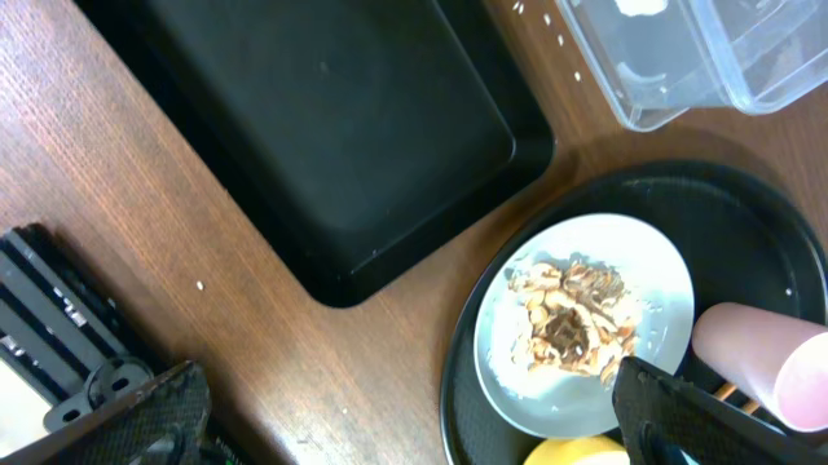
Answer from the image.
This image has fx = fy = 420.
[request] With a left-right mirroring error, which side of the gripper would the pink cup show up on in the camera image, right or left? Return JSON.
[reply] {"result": "left"}
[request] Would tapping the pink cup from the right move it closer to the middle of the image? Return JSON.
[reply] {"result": "yes"}
